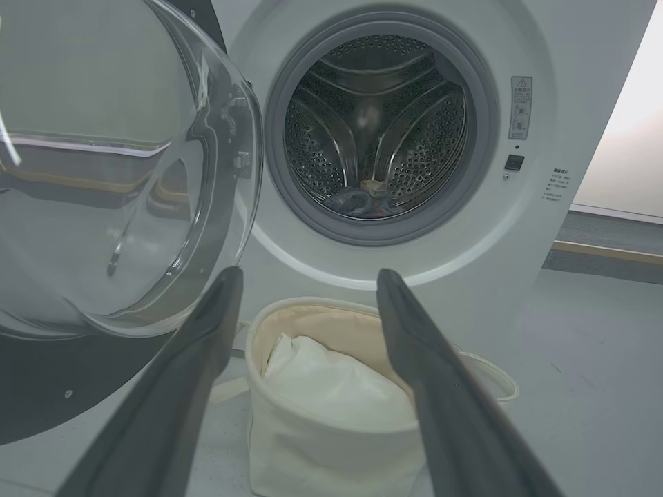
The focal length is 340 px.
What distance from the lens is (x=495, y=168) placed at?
1.678 ft

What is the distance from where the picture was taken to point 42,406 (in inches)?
10.72

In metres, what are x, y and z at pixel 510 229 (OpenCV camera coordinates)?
(0.278, -0.030, 0.538)

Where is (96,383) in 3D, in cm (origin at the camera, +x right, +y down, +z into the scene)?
(-23.7, 13.7, 33.0)

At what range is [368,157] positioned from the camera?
0.843 m

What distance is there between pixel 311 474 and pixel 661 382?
902 millimetres

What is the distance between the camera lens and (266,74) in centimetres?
47.1

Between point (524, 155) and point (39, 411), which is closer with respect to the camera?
point (39, 411)

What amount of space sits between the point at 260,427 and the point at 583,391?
0.745 metres

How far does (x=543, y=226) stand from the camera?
1.744ft

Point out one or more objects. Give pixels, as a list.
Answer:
- drum (424,139)

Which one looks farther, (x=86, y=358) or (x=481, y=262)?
(x=481, y=262)

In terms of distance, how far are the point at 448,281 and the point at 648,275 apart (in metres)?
1.235

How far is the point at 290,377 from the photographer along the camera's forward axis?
0.604 m

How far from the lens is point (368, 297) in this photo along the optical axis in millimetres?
628

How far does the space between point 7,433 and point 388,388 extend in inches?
20.51

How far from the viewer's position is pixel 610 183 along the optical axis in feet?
4.781

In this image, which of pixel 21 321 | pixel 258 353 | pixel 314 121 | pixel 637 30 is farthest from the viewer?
pixel 314 121
